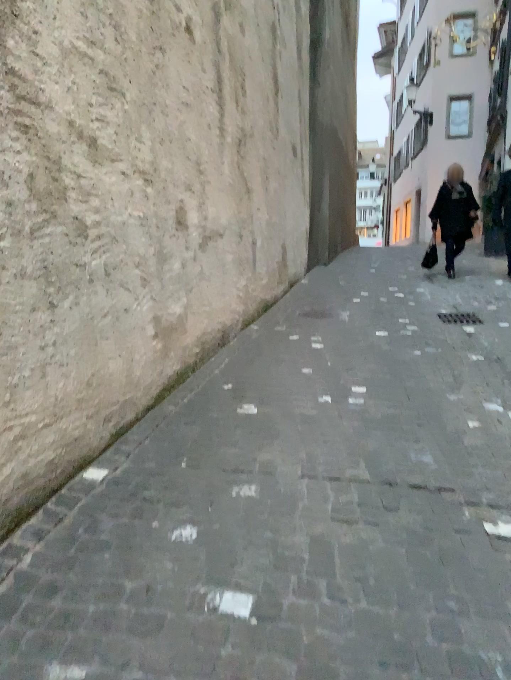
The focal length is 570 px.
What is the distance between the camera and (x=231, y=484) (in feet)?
7.51

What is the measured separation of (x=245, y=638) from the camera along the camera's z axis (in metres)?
1.51

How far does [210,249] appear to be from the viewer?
13.2ft

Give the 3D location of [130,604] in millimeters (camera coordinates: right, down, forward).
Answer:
(-356, 753, 1627)

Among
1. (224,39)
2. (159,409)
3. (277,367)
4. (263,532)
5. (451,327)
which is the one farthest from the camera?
(451,327)

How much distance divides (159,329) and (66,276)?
97 centimetres

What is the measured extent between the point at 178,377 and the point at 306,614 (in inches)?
79.9

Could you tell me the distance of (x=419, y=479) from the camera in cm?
236

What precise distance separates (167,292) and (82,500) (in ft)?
4.65

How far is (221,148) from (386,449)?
263 cm

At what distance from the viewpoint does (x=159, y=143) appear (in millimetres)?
3077

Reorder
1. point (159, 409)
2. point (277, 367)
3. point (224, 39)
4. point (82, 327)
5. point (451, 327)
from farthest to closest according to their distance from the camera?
point (451, 327) > point (224, 39) > point (277, 367) > point (159, 409) > point (82, 327)

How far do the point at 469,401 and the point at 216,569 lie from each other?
1988 millimetres

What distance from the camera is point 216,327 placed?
4.18 m

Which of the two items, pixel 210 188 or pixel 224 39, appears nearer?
pixel 210 188

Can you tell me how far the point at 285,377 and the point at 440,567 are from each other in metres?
1.83

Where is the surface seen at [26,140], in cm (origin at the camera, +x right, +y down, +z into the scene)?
(-80, -70, 197)

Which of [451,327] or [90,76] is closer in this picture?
[90,76]

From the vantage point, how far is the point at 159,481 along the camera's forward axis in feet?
7.55

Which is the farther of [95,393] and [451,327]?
[451,327]

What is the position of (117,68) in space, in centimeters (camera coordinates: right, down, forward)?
(-63, -125, 259)

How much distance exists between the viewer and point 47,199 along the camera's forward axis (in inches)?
82.7

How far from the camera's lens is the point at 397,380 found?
3.52 meters
